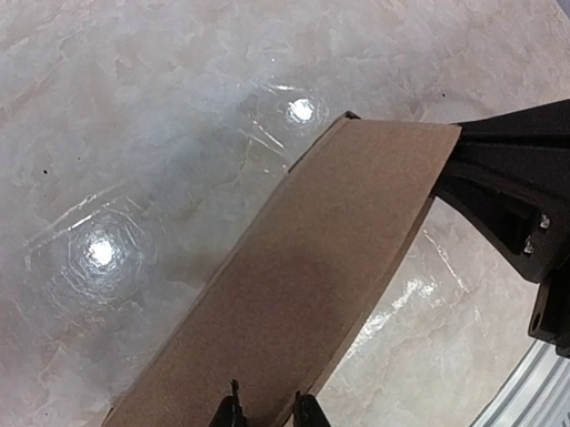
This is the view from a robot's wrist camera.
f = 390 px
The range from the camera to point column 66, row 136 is 21 centimeters.
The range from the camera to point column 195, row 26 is 24 centimeters.
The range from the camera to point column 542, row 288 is 13 centimeters.
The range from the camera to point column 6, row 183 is 19 centimeters.
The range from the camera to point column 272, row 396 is 9 centimeters.
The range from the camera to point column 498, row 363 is 27 centimeters.
